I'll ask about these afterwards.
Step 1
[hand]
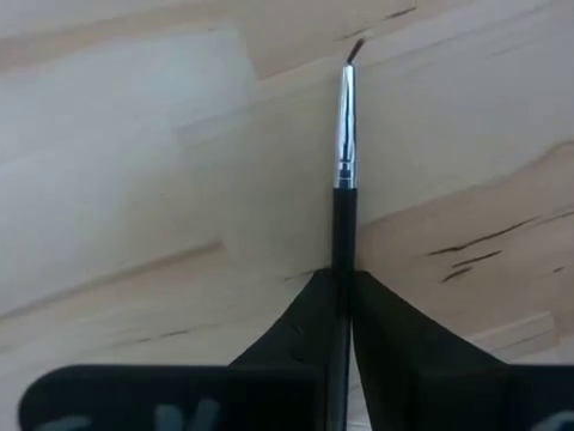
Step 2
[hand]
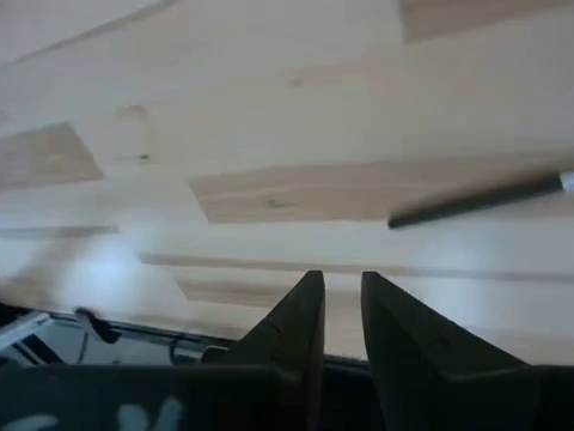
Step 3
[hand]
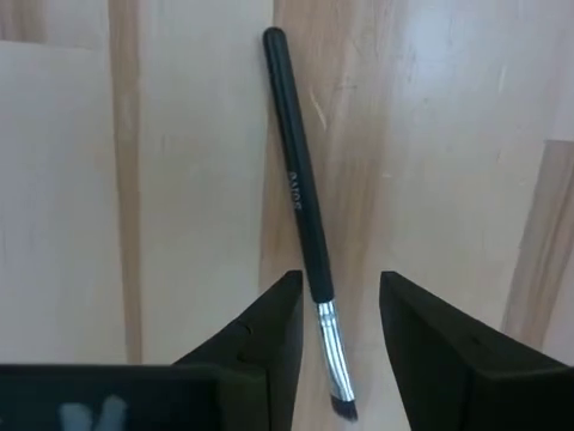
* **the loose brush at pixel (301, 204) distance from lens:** 117 mm
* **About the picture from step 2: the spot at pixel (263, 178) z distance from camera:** 228 mm
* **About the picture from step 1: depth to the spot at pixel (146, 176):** 90 mm
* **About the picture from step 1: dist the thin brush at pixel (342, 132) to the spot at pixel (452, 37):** 31 mm
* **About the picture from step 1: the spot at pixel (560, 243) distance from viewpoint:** 94 mm
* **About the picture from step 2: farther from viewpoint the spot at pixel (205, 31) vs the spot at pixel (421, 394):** the spot at pixel (205, 31)
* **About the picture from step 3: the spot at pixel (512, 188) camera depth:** 121 mm
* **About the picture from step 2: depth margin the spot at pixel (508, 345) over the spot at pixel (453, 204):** 46 mm
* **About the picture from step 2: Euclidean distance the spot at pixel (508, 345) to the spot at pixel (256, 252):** 173 mm
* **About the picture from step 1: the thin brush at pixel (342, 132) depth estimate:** 86 mm
